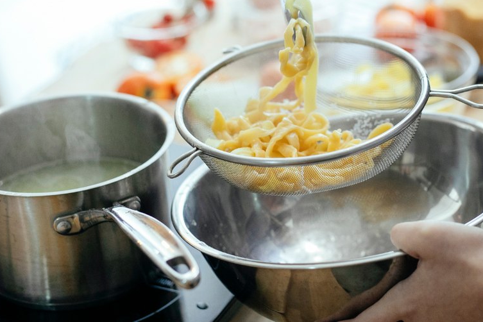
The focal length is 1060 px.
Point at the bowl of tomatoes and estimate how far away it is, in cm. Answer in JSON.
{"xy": [158, 32], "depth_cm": 135.6}
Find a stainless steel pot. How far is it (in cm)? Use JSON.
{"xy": [68, 219], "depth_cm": 79.0}
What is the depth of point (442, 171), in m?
0.940
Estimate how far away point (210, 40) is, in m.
1.416
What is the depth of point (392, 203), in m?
0.936
